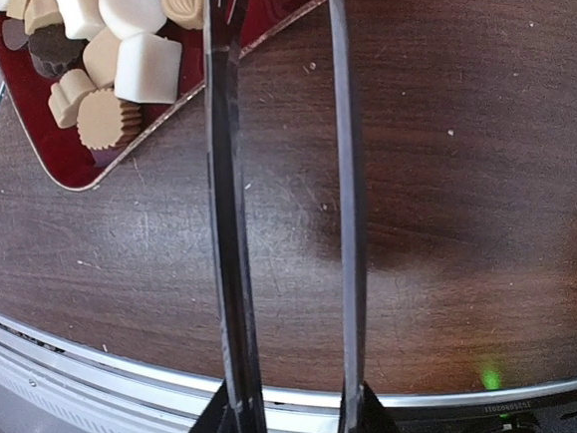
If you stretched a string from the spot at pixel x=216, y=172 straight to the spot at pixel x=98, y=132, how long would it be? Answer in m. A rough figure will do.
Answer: Around 0.10 meters
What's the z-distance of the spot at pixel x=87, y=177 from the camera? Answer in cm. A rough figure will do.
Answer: Around 15 centimeters
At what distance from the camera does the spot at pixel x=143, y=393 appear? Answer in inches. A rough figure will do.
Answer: Around 8 inches
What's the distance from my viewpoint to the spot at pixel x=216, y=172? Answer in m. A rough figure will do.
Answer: Around 0.07 meters
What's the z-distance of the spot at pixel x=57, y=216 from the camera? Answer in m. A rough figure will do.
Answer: Around 0.18 meters
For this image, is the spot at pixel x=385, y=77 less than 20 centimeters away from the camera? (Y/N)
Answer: Y
